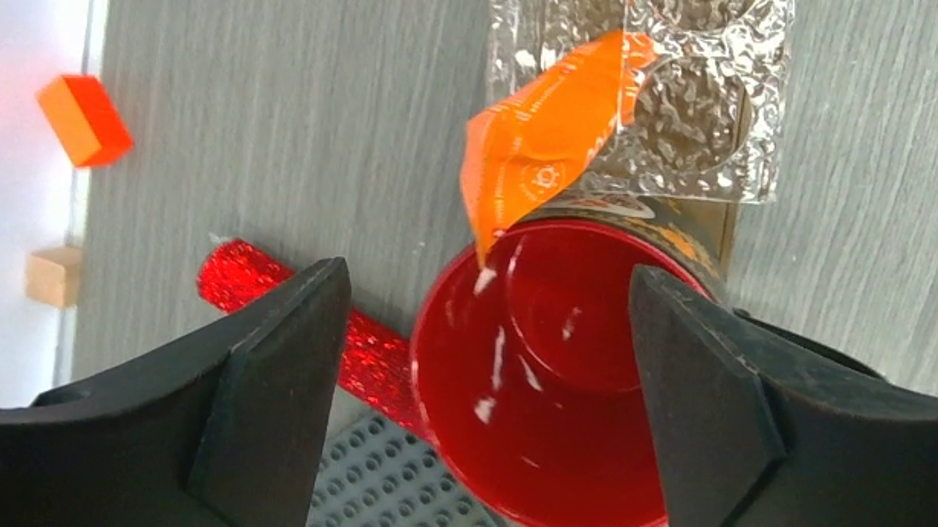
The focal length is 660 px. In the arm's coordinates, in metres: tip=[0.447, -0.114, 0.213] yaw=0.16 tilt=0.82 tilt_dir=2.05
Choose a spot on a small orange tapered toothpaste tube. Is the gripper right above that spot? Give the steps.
Small orange tapered toothpaste tube: pixel (536, 139)
Going straight down, the gripper lands at: (540, 239)
Error right in the picture: about 0.000 m
Error up in the picture: about 0.029 m
Picture right, in the arm's axes = (cos(yaw), sin(yaw)) = (cos(0.16), sin(0.16)) = (0.987, 0.159)
Picture up, in the arm's axes = (-sin(yaw), cos(yaw)) = (-0.159, 0.987)
Move = error right * picture right + error up * picture up = 0.000 * (0.987, 0.159) + 0.029 * (-0.159, 0.987) = (-0.005, 0.029) m
New position = tip + move = (0.447, -0.114) + (-0.005, 0.029) = (0.442, -0.085) m
Length of the move = sqrt((-0.005)^2 + 0.029^2) = 0.029 m
Lined up (within 0.02 m)? 0.029 >= 0.02, so no
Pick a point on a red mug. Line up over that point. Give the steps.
Red mug: pixel (527, 391)
Going straight down, the gripper lands at: (540, 239)
Error right in the picture: about -0.024 m
Error up in the picture: about -0.078 m
Picture right, in the arm's axes = (cos(yaw), sin(yaw)) = (cos(0.16), sin(0.16)) = (0.987, 0.159)
Picture up, in the arm's axes = (-sin(yaw), cos(yaw)) = (-0.159, 0.987)
Move = error right * picture right + error up * picture up = -0.024 * (0.987, 0.159) + (-0.078) * (-0.159, 0.987) = (-0.011, -0.081) m
New position = tip + move = (0.447, -0.114) + (-0.011, -0.081) = (0.436, -0.195) m
Length of the move = sqrt((-0.011)^2 + (-0.081)^2) = 0.082 m
Lined up to begin with (within 0.02 m)? 0.082 >= 0.02, so no
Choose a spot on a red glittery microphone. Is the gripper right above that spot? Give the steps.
Red glittery microphone: pixel (239, 274)
Going straight down, the gripper lands at: (540, 239)
Error right in the picture: about -0.194 m
Error up in the picture: about -0.047 m
Picture right, in the arm's axes = (cos(yaw), sin(yaw)) = (cos(0.16), sin(0.16)) = (0.987, 0.159)
Picture up, in the arm's axes = (-sin(yaw), cos(yaw)) = (-0.159, 0.987)
Move = error right * picture right + error up * picture up = -0.194 * (0.987, 0.159) + (-0.047) * (-0.159, 0.987) = (-0.184, -0.077) m
New position = tip + move = (0.447, -0.114) + (-0.184, -0.077) = (0.263, -0.191) m
Length of the move = sqrt((-0.184)^2 + (-0.077)^2) = 0.199 m
Lined up (within 0.02 m)? 0.199 >= 0.02, so no
